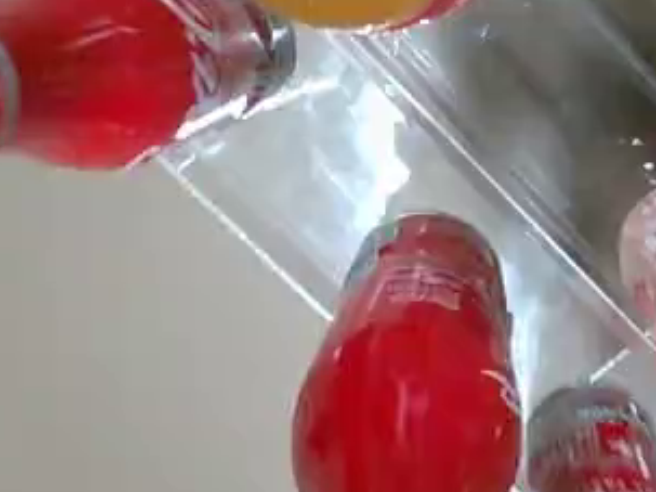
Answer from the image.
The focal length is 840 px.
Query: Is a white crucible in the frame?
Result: no
Query: Please tell me the depth of the cola bottle at (405, 412) as seen from the camera.
Result: The camera is 16.3 centimetres from the cola bottle at (405, 412).
